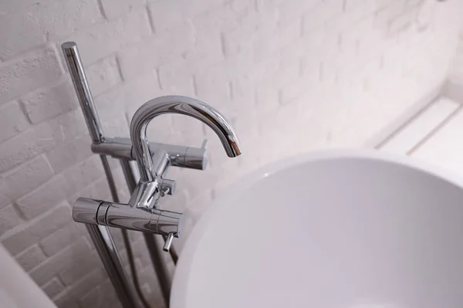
The curved spout at (178, 109) measures 0.15 meters across.
For the curved spout at (178, 109) versus the metal standpipe at (151, 242), closer to the camera is the curved spout.
